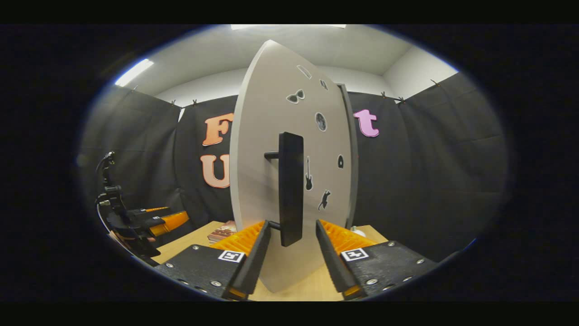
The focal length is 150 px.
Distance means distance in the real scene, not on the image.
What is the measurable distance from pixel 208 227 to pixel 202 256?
95.6 centimetres

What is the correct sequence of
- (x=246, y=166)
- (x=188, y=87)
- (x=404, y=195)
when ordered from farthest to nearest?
(x=188, y=87), (x=404, y=195), (x=246, y=166)

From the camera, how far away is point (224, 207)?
2.968 ft

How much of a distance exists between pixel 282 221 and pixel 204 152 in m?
0.960

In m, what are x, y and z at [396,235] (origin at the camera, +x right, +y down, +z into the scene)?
(0.882, 0.650, 0.812)

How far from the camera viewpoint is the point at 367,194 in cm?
89.1

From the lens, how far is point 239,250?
0.234 ft

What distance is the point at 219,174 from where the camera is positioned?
882 mm

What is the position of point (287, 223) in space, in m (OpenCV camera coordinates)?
(-0.002, 0.061, 0.126)

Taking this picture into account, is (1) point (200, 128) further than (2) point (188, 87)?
No

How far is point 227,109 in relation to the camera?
89.4 cm

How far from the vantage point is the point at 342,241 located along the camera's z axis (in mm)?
82

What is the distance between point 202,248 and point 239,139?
10.3 cm

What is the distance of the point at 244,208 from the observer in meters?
0.118

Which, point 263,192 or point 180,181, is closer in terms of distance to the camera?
point 263,192

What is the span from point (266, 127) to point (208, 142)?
0.923 metres

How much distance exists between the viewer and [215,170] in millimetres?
877
